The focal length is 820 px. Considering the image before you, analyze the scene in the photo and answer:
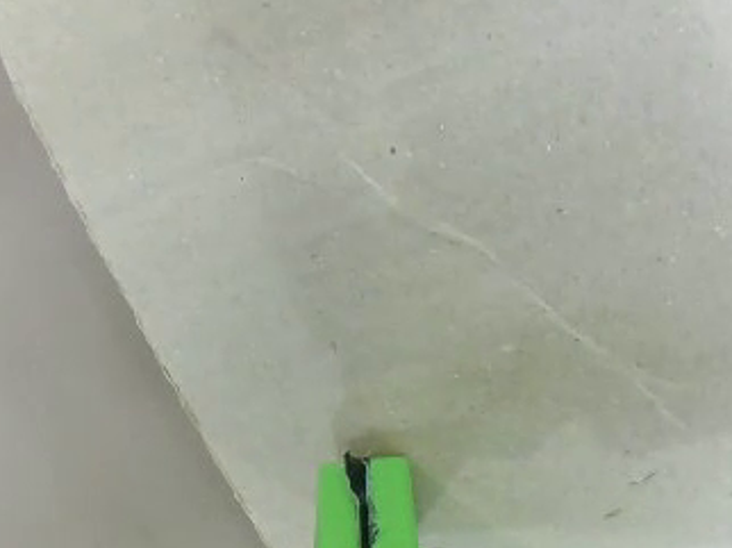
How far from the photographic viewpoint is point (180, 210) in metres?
0.147

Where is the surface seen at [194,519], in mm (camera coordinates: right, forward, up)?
(-54, 247, -78)

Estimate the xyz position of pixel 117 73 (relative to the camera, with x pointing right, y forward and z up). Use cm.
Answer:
(-4.4, 14.0, 3.6)

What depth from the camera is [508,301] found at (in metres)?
0.127

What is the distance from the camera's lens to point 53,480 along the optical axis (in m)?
0.244

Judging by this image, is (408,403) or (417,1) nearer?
(417,1)

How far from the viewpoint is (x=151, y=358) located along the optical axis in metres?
0.229

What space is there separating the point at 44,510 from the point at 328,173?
7.11 inches

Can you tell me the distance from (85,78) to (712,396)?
0.403 feet

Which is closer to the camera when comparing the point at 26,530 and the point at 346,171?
the point at 346,171

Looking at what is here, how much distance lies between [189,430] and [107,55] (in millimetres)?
131

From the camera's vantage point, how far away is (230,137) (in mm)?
135

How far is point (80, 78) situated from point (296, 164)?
0.156 ft

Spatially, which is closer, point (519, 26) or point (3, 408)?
point (519, 26)

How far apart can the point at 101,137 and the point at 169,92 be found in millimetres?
20

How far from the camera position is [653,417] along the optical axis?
0.127m

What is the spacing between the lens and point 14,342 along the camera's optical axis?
22.7cm

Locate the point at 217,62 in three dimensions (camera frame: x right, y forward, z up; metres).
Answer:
(-0.024, 0.130, 0.035)

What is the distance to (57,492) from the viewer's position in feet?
0.805

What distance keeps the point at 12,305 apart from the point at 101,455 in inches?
2.14

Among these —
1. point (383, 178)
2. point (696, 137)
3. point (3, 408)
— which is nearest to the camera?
point (696, 137)

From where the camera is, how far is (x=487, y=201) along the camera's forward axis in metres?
0.122

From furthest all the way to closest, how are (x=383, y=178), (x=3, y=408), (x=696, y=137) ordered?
(x=3, y=408), (x=383, y=178), (x=696, y=137)
